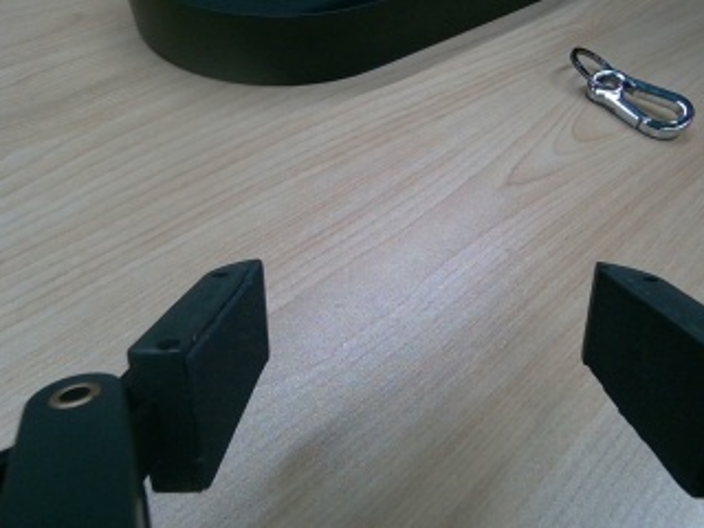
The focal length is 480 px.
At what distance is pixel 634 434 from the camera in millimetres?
121

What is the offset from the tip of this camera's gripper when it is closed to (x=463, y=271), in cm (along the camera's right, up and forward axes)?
(2.0, 0.5, 4.1)

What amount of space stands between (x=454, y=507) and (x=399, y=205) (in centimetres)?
10.0

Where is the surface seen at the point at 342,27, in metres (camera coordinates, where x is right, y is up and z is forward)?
(-0.004, 0.102, 0.206)

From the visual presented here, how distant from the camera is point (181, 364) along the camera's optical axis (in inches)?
2.63

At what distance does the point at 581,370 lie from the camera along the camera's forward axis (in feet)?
0.434

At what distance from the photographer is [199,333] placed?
72mm

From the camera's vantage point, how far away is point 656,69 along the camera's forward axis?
234mm

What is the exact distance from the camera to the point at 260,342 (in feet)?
0.317

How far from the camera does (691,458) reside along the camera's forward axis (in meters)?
0.066

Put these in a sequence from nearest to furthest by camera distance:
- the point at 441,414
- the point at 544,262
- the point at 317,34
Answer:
the point at 441,414 < the point at 544,262 < the point at 317,34

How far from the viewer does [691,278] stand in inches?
5.99

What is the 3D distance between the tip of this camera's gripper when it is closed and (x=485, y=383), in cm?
3.7

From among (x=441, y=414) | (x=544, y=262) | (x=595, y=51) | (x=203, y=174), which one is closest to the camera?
(x=441, y=414)

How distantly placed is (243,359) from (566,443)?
0.286ft

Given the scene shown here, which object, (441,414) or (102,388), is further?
(441,414)

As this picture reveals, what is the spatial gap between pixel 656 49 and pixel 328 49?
0.180 meters

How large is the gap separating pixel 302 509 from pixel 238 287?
2.32 inches

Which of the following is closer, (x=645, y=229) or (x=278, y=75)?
(x=645, y=229)

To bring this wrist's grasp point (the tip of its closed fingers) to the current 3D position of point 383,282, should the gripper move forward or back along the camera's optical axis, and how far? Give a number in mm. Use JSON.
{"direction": "forward", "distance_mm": 39}

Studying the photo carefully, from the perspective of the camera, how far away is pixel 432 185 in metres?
0.178

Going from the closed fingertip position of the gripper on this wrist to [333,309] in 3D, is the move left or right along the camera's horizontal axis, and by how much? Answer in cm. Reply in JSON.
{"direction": "left", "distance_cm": 2.2}

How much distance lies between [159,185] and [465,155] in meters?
0.117

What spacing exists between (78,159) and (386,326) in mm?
135

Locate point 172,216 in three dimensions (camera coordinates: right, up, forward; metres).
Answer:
(-0.061, 0.016, 0.168)

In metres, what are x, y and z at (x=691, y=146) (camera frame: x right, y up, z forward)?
(0.147, 0.051, 0.196)
